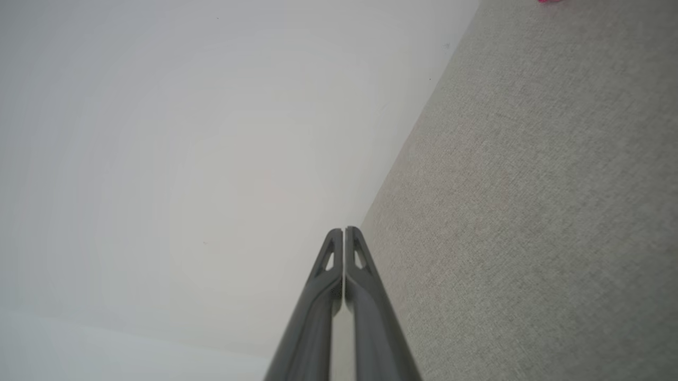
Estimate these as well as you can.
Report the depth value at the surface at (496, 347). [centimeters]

16.6 centimeters

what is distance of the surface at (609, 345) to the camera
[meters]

0.116 meters

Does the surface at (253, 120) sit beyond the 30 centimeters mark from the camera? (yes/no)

Yes

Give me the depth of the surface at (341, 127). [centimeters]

58.2 centimeters

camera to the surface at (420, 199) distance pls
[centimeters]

30.4 centimeters

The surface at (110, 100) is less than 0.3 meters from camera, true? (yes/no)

No

